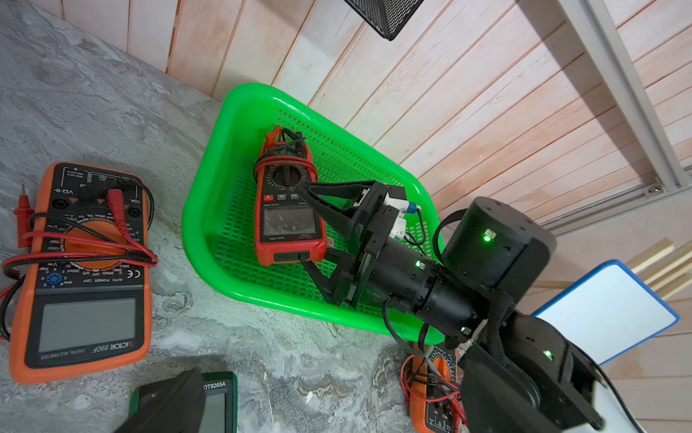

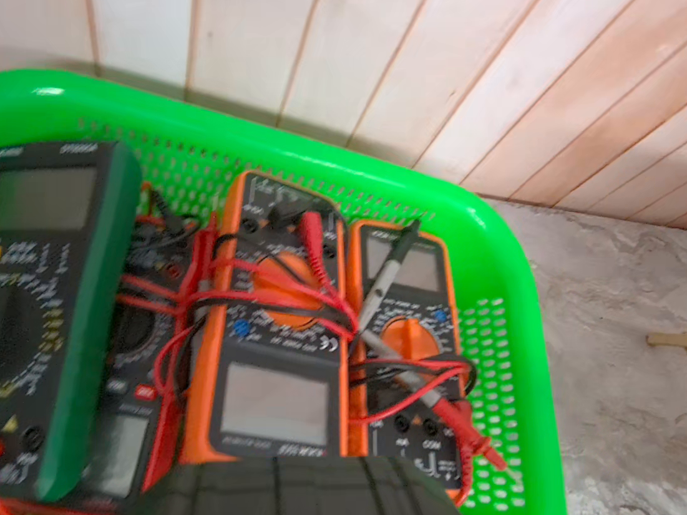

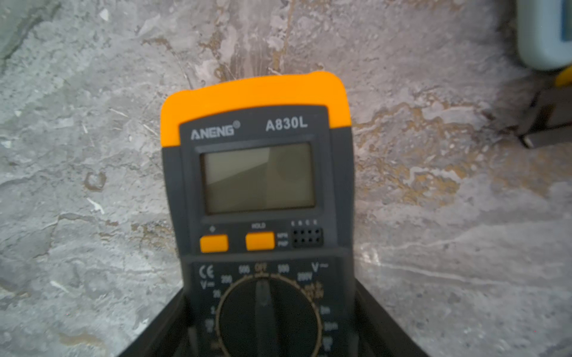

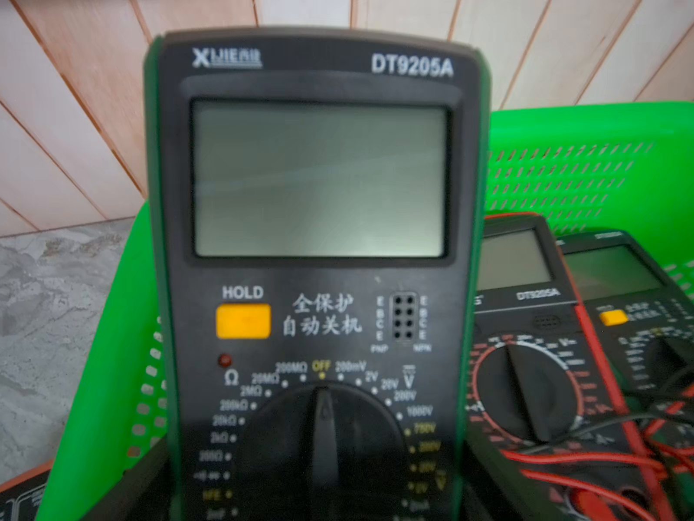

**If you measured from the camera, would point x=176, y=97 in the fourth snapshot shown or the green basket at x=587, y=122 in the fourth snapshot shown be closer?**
point x=176, y=97 in the fourth snapshot shown

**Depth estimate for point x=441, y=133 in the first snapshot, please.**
0.517 m

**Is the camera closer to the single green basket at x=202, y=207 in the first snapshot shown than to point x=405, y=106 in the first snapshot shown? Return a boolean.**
true

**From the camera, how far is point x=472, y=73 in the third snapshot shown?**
0.090 m

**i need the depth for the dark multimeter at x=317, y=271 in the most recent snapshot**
0.067 m

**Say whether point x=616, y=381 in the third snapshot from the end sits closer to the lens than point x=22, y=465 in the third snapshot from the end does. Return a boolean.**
false

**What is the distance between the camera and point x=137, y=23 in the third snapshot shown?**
0.109 m

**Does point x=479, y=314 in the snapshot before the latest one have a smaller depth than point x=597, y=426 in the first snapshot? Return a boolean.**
true

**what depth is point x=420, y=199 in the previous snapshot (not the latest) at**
0.095 m

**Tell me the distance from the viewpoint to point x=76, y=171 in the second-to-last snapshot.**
0.118 m

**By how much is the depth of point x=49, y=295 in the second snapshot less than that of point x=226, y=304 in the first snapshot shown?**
0.128 m

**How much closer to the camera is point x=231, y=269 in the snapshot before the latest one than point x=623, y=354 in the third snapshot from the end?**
0.392 m

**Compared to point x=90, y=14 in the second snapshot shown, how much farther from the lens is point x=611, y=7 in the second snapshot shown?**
0.055 m

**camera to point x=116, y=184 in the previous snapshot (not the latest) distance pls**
0.115 m

